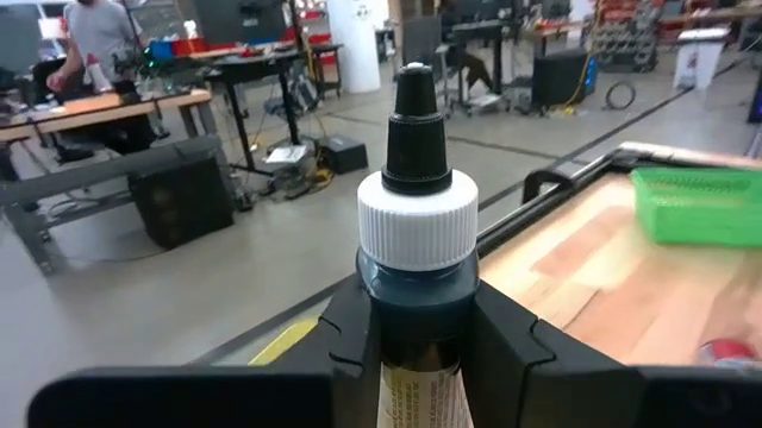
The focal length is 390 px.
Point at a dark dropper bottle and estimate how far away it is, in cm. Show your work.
Pixel: (419, 196)
Endpoints: (361, 245), (474, 245)
Apparent size = 474 - 361 = 113 px
True size ~ 2.5 cm
Depth = focal length * true size / apparent size = 390 * 2.5 / 113 = 8.6 cm
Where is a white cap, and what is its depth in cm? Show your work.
Pixel: (419, 230)
Endpoints: (359, 223), (476, 219)
Apparent size = sqrt((476 - 359)**2 + (223 - 219)**2) = 117 px
True size ~ 2.5 cm
Depth = focal length * true size / apparent size = 390 * 2.5 / 117 = 8.3 cm
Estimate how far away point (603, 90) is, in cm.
474.6
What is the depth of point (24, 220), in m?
2.158
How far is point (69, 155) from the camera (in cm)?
285.5
